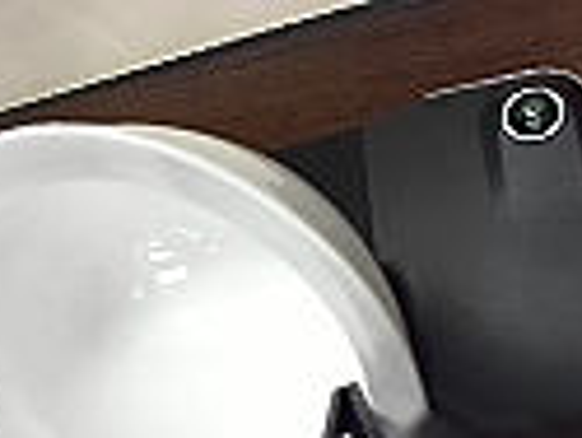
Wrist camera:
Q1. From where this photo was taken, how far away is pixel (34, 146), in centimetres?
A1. 14.5 centimetres

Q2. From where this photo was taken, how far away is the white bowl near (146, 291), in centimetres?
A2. 18.2 centimetres

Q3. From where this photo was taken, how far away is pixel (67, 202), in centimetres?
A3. 16.3 centimetres

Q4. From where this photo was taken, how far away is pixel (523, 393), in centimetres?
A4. 35.0 centimetres

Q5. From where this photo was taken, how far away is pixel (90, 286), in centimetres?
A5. 18.3 centimetres

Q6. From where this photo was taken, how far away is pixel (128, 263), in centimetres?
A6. 17.9 centimetres

